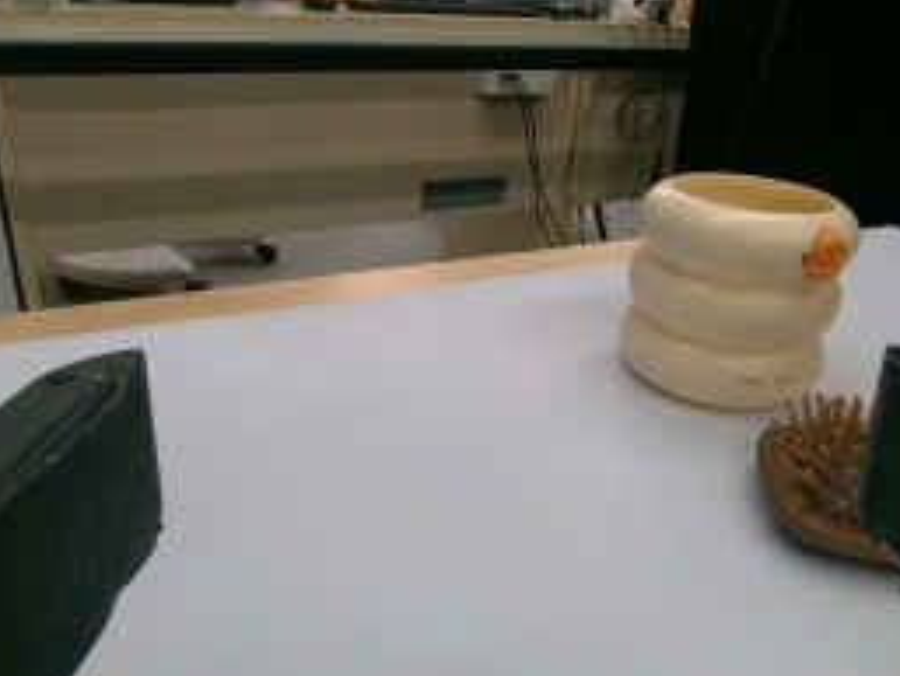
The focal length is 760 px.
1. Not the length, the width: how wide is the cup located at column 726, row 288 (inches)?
Something like 3.9in.
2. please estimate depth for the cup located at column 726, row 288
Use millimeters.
349mm, roughly.
